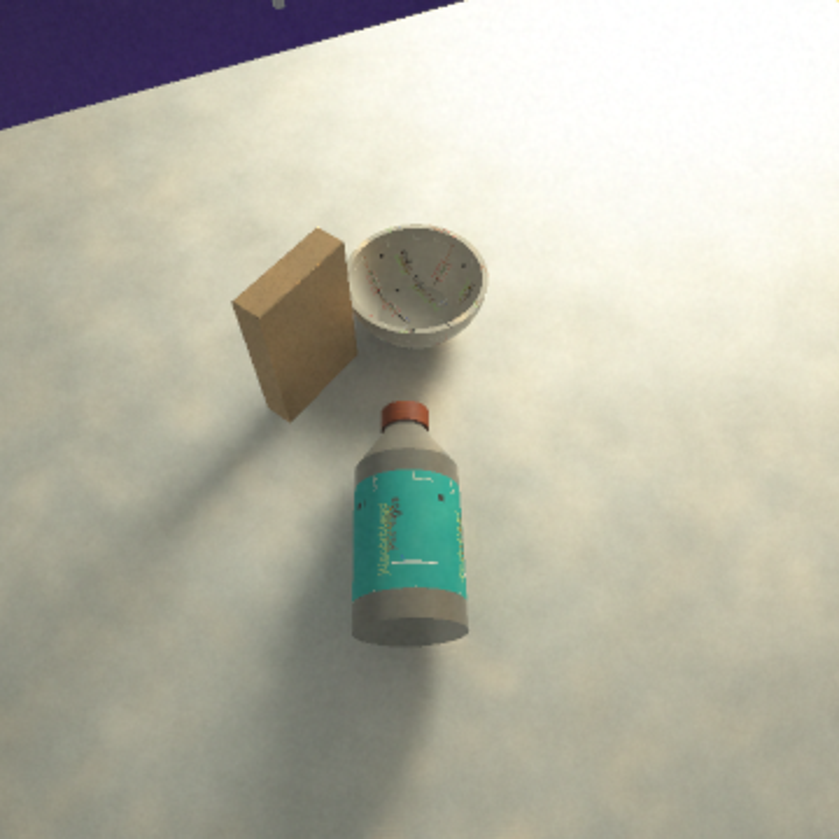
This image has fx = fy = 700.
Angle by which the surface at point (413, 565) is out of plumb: 85°
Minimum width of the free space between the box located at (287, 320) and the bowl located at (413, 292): 0.5 cm
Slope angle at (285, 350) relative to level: 90°
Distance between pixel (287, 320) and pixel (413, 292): 15.1 cm
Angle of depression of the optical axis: 59°
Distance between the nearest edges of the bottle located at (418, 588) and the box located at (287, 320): 5.7 cm
